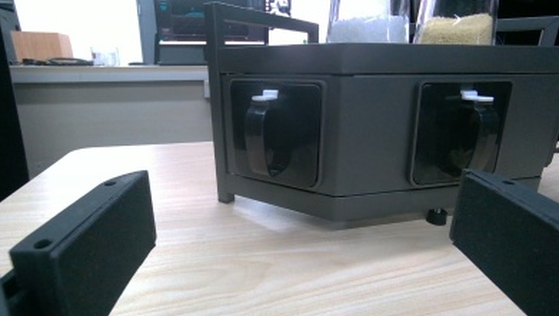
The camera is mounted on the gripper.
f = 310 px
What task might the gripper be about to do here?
Possibly pulling one of the black handles
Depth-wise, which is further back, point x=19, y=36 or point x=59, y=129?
point x=19, y=36
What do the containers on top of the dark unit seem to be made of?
They seem to be made of clear glass or plastic.
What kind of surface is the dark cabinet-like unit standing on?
It is standing on a light tabletop with a wood-grain pattern.
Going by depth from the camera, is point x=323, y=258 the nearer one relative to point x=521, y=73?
yes
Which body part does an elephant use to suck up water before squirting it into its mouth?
An elephant uses its trunk to suck up water.
